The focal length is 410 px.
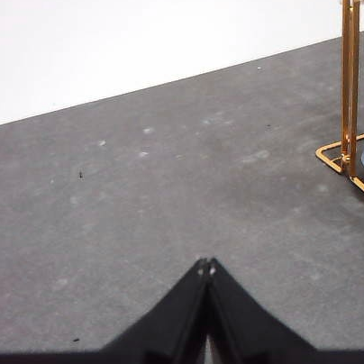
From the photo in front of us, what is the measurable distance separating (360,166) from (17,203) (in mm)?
368

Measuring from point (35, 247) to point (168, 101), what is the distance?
353 mm

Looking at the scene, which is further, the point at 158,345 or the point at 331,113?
the point at 331,113

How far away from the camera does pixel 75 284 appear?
1.103ft

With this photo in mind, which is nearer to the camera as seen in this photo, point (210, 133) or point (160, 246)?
point (160, 246)

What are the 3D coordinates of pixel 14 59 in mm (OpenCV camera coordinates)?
(-274, -201, 698)

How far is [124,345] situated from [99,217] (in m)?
0.339

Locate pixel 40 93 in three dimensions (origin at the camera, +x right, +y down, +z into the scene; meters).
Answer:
(-0.243, -0.154, 0.731)

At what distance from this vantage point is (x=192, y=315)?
0.096 meters

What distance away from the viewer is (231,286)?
0.355 feet

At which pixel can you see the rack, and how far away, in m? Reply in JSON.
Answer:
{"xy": [350, 81], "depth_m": 0.335}

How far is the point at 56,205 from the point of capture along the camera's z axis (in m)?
0.452

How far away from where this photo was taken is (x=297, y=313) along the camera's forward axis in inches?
10.29

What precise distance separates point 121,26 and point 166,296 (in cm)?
67.2

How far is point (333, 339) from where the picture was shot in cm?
23.9

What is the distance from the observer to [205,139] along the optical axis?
1.686 ft

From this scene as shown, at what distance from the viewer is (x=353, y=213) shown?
332mm

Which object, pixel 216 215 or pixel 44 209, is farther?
pixel 44 209
